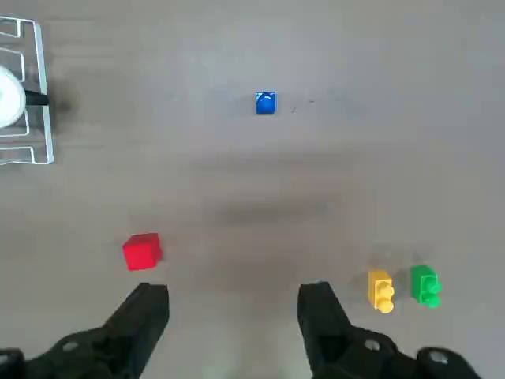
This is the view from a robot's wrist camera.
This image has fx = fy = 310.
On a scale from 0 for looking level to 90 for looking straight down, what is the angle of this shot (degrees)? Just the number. 76
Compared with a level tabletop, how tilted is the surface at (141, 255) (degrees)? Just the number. 2
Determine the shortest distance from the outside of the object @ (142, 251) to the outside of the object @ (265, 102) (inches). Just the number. 11.1
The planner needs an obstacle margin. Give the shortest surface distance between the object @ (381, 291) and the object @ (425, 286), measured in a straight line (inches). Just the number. 2.0
